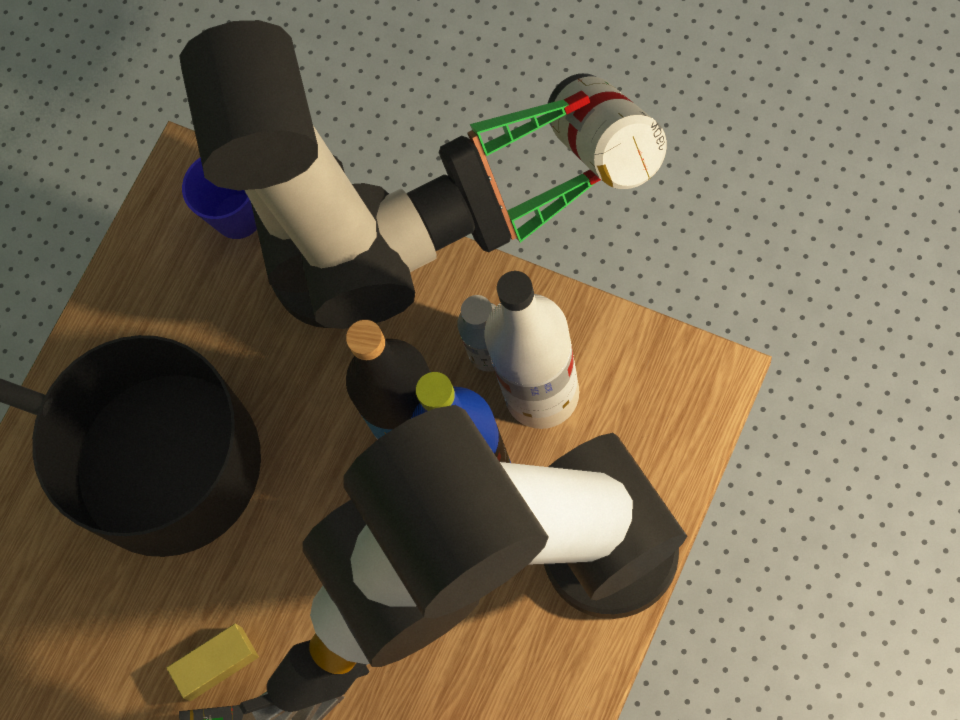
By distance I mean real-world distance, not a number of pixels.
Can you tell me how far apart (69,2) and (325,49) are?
1.441 ft

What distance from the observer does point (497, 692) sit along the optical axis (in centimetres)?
151.3

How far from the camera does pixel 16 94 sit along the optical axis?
2512 mm

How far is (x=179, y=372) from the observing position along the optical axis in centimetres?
163.8

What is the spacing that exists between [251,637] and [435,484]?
0.58m

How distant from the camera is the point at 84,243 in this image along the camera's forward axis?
7.927 ft

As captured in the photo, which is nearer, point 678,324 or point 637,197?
point 678,324

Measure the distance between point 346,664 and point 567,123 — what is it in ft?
1.83

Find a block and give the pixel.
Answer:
(212,662)

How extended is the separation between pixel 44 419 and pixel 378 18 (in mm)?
1142

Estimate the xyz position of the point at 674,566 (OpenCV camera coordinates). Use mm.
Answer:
(185, 196, 1499)

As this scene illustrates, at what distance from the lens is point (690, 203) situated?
7.624 ft

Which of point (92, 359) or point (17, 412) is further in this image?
point (17, 412)

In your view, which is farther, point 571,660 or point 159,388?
point 159,388

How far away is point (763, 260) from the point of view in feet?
7.49

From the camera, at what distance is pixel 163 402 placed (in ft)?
5.38

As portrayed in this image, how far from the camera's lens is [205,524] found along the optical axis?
1.54 metres

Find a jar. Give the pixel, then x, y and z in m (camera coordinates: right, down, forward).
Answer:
[609, 133], at (0.119, -0.208, 1.450)

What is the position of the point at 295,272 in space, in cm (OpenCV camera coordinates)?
(-17.7, -8.4, 151.7)
